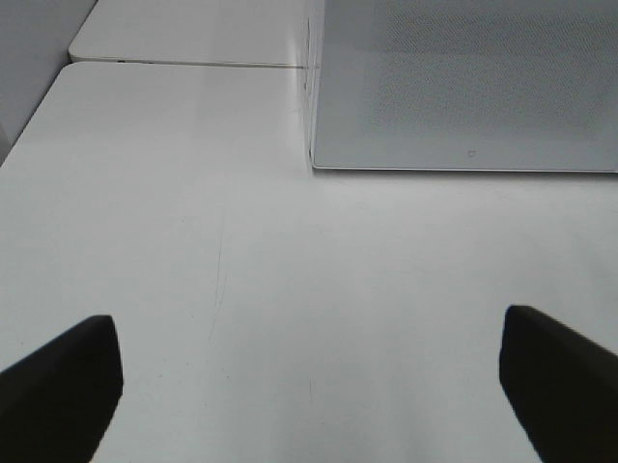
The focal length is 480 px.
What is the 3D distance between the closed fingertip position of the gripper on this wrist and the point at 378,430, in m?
0.279

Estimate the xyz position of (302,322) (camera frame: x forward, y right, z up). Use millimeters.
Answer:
(417, -4, -98)

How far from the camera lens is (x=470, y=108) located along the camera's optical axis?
479mm

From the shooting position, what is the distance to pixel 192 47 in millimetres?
718

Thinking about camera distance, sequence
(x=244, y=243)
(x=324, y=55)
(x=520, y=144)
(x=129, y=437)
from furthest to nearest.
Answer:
(x=520, y=144) → (x=244, y=243) → (x=324, y=55) → (x=129, y=437)

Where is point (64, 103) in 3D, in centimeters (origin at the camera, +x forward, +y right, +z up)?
(61.4, -31.0, 13.6)

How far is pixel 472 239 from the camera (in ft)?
1.601

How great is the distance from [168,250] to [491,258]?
31.7cm

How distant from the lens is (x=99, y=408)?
0.108m

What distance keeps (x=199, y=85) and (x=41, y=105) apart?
0.651 ft

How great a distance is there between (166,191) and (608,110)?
18.34 inches

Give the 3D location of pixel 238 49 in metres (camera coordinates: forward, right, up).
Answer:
(0.721, -0.103, 0.243)

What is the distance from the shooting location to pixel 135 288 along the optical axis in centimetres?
43.3

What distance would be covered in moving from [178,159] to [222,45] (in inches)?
10.19

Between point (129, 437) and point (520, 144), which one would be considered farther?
point (520, 144)

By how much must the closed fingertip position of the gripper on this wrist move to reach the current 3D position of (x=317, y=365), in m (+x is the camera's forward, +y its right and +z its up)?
(0.272, 0.008, -0.095)

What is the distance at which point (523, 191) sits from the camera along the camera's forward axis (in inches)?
21.19

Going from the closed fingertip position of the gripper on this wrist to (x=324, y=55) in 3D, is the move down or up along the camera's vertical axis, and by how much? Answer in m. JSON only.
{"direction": "up", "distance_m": 0.169}

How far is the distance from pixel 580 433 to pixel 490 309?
1.199 ft

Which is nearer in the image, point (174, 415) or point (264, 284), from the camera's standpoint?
point (174, 415)

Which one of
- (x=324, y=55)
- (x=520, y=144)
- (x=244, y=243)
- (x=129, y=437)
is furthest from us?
(x=520, y=144)

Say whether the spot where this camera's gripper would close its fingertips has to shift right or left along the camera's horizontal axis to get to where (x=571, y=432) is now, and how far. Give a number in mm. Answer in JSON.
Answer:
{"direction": "right", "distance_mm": 51}

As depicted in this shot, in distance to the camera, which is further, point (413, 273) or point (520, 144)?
point (520, 144)

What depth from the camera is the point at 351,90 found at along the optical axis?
1.495ft

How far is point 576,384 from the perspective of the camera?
0.298 ft

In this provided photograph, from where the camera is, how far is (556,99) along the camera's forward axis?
475 mm

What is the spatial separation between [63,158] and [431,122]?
40.8 centimetres
